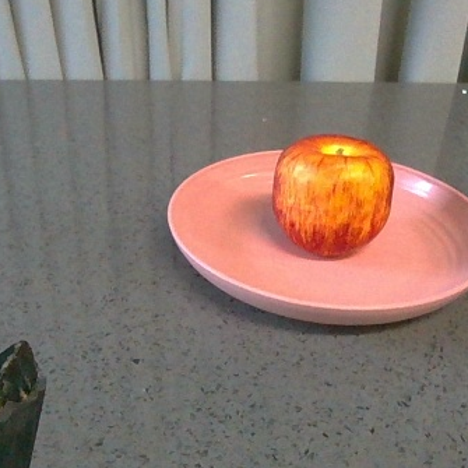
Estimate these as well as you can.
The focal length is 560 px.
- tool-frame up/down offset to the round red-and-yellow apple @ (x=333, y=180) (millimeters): 54 down
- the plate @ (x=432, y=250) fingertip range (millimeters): 261
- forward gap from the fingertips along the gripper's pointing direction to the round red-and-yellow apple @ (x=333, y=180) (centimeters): 18.9
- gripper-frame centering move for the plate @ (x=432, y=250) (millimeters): 124 right, 106 down
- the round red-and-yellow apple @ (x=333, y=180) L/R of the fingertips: right
